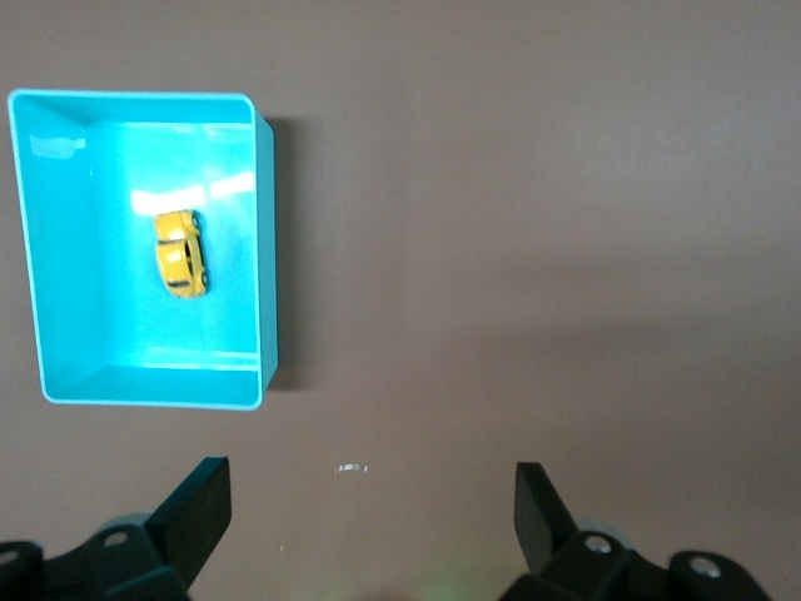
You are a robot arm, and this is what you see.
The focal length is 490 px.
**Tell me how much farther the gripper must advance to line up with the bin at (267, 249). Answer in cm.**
Still 38.8 cm.

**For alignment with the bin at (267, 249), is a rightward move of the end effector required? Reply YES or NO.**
NO

